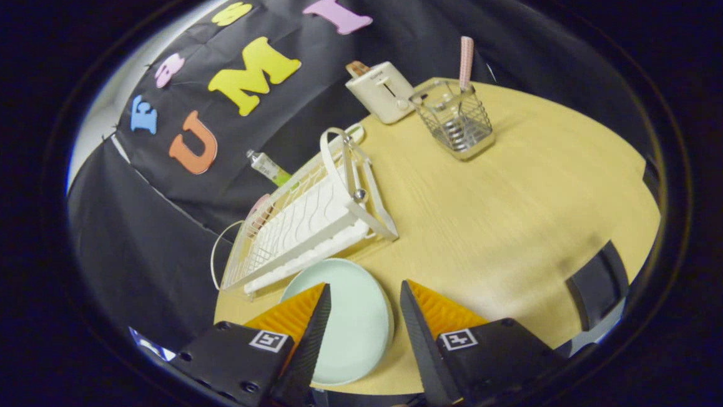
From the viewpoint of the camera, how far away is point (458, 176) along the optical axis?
252mm

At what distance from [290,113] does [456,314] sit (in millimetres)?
864

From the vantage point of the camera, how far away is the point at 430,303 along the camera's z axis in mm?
102

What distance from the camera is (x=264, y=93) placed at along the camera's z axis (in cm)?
62.9

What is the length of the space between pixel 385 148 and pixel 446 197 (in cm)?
25.9

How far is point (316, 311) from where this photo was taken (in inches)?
3.86

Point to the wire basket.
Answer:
[456,120]

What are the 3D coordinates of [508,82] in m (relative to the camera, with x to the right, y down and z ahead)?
(0.697, -0.675, 0.576)

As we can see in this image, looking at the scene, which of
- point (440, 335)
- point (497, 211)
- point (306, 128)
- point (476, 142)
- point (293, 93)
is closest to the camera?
point (440, 335)

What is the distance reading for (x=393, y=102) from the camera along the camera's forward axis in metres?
0.436

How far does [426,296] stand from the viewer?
11.2 centimetres

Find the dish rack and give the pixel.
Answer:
(313,226)

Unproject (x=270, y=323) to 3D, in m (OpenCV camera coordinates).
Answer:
(-0.049, 0.071, 0.079)

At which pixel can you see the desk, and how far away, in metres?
(512, 214), 0.157 metres

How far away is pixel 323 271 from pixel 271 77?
2.711 ft

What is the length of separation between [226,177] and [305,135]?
0.479 m

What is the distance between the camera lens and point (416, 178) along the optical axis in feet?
1.013

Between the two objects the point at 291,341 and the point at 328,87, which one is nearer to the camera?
the point at 291,341

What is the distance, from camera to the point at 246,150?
0.774m

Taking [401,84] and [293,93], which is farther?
[293,93]
